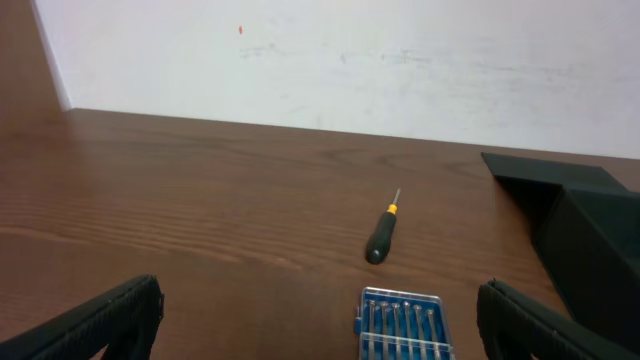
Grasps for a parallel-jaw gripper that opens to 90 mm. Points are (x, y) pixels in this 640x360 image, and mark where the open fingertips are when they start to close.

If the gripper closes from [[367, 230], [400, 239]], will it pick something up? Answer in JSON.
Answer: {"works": true}

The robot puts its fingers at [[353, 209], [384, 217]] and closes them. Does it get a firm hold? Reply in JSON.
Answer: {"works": false, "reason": "finger_hits_object"}

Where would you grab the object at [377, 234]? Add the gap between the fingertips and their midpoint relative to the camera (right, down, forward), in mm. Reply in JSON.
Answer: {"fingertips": [[366, 229], [401, 238]], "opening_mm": 40, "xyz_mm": [70, 61, 372]}

